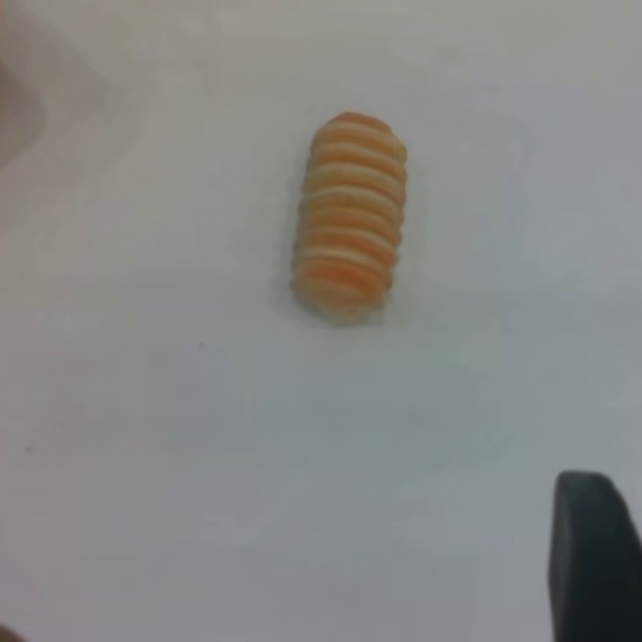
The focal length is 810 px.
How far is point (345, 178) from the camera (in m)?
0.492
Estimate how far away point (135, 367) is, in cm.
46.0
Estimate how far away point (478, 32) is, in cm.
63.4
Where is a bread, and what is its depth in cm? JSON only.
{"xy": [352, 207], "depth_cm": 47.9}
